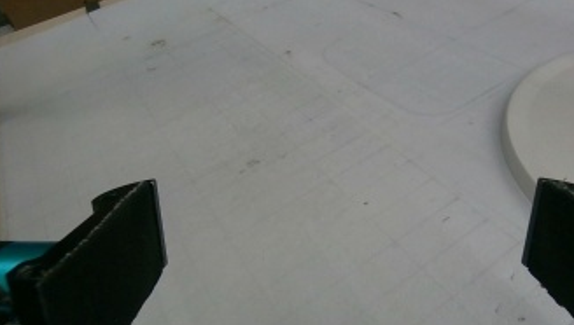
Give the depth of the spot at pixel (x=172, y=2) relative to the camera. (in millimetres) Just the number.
501
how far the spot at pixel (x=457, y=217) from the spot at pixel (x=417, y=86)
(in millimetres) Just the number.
125
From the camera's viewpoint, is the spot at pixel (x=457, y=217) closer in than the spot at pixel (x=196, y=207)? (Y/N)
Y
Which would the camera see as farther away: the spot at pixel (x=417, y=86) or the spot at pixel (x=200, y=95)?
spot at pixel (x=200, y=95)
